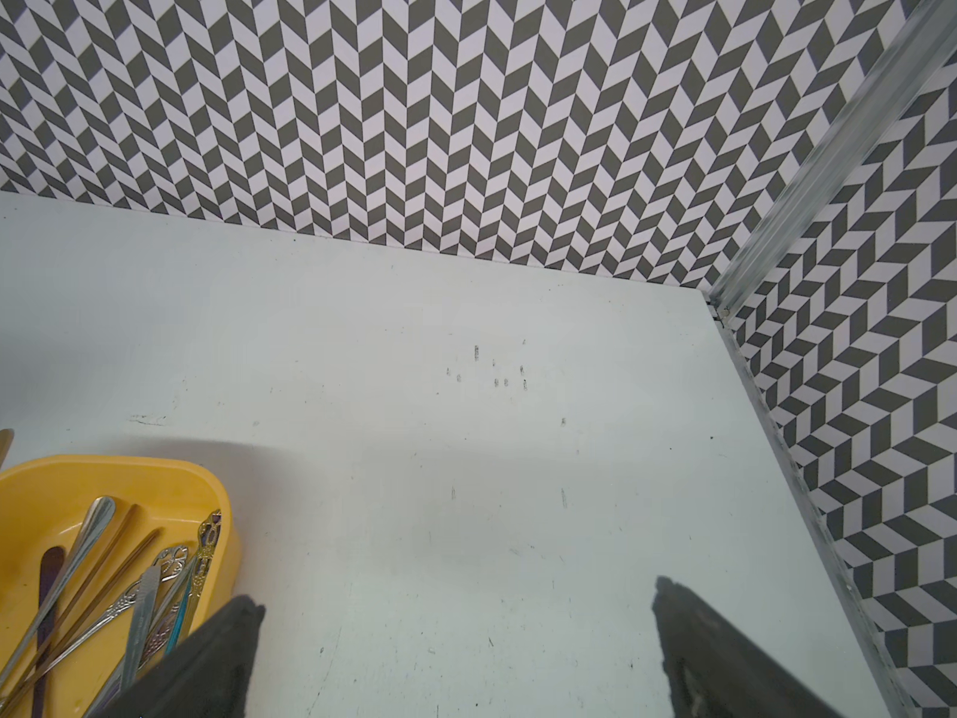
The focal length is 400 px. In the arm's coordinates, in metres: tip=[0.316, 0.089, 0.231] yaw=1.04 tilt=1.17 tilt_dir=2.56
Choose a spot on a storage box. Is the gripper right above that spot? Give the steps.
Storage box: at (15, 479)
Where the gripper would land: (398, 690)
Error right in the picture ≈ -0.255 m
Error up in the picture ≈ 0.096 m
Picture right, in the arm's axes = (cos(yaw), sin(yaw)) = (cos(1.04), sin(1.04)) = (0.506, 0.862)
Picture up, in the arm's axes = (-sin(yaw), cos(yaw)) = (-0.862, 0.506)
Move = error right × picture right + error up × picture up = -0.255 × (0.506, 0.862) + 0.096 × (-0.862, 0.506) = (-0.212, -0.171) m
Target = tip + move = (0.316, 0.089) + (-0.212, -0.171) = (0.104, -0.082) m
Distance to move = √((-0.212)² + (-0.171)²) = 0.272 m
Lined up (within 0.02 m)? 0.272 ≥ 0.02, so no
